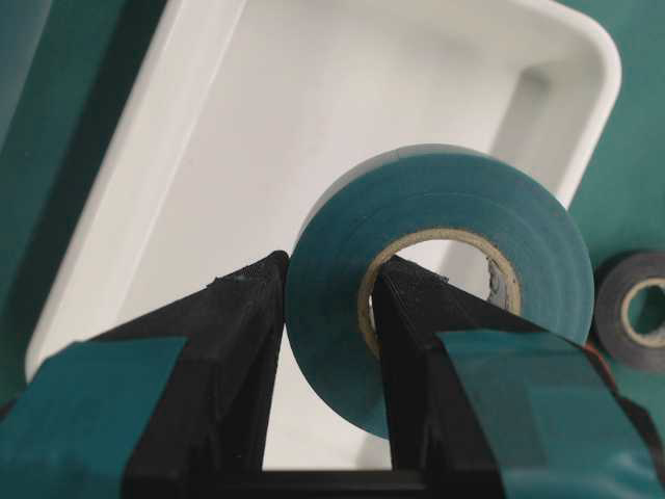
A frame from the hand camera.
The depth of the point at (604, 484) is 7.1 centimeters.
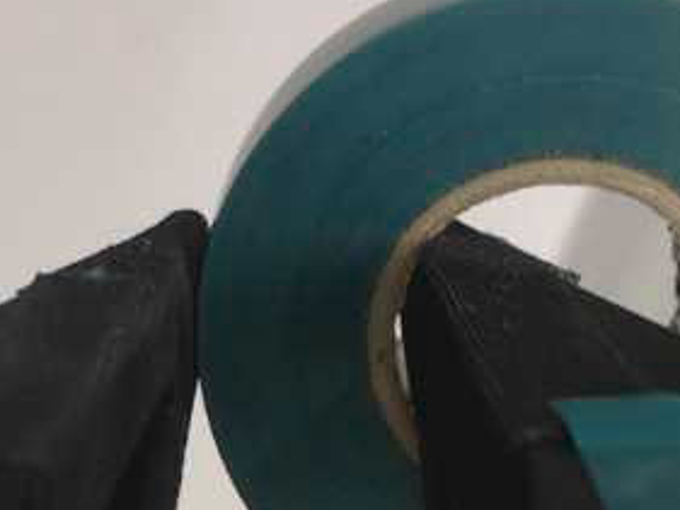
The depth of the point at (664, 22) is 13.7 centimeters.
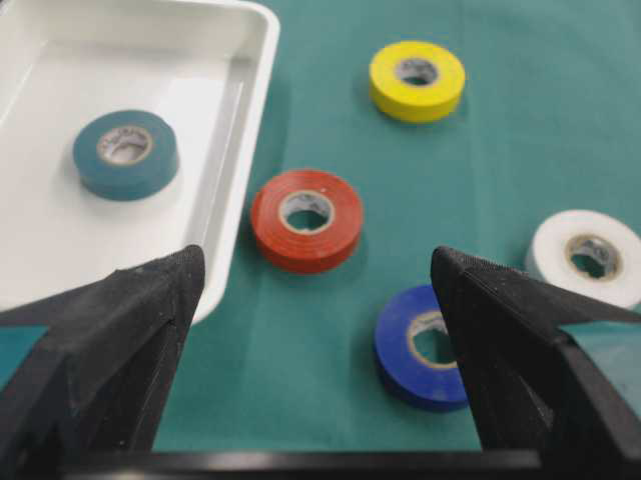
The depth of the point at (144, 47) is 53.5 centimeters.
